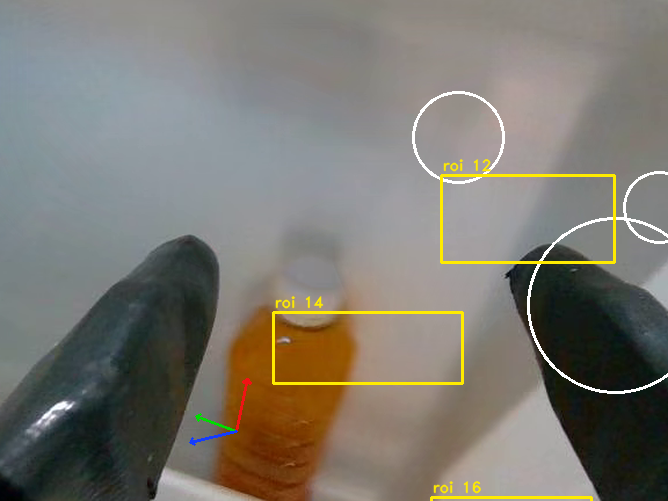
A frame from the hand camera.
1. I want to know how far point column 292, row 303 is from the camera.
about 7.4 inches
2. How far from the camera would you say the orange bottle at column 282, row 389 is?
about 7.7 inches
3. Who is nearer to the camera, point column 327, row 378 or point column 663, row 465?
point column 663, row 465
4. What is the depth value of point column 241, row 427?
about 8.4 inches
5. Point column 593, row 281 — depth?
about 3.1 inches
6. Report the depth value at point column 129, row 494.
about 2.5 inches
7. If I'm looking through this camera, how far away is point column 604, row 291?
about 2.9 inches
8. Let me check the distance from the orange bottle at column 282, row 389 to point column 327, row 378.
about 0.8 inches
